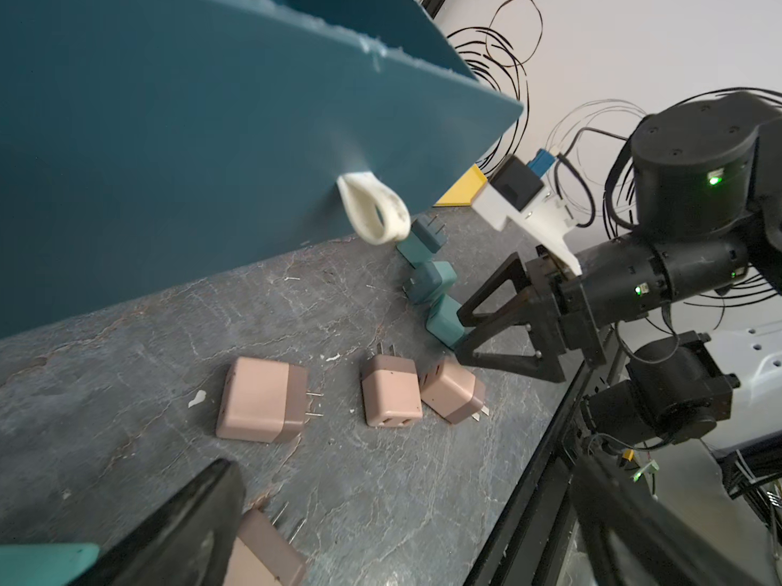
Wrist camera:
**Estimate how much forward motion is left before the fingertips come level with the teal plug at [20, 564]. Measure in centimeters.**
0.8 centimeters more.

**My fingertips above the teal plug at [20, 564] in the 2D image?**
Yes.

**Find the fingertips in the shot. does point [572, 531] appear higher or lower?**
Point [572, 531] is lower in the shot.

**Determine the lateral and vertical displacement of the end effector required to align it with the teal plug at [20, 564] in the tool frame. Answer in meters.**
It's 0.139 meters left and 0.058 meters down in the gripper's frame.

